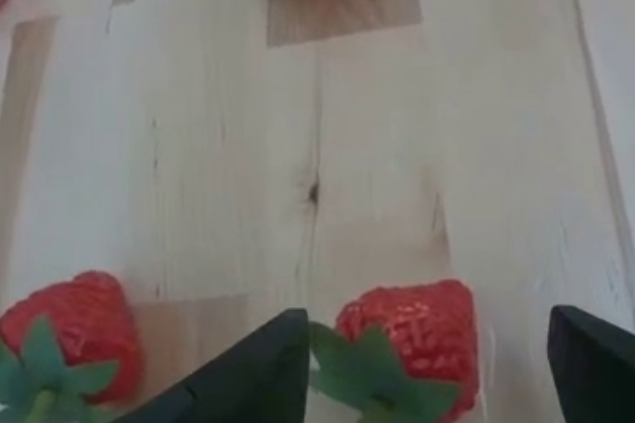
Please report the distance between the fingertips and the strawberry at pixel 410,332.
I estimate 4 millimetres.
